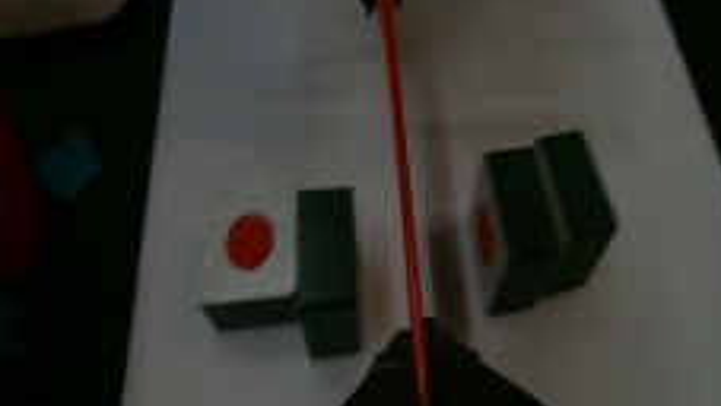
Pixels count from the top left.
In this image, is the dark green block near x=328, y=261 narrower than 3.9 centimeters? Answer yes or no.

Yes.

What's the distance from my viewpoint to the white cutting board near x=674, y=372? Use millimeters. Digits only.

185

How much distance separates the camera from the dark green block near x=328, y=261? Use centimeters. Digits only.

15

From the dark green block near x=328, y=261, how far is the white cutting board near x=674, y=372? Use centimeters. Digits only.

13

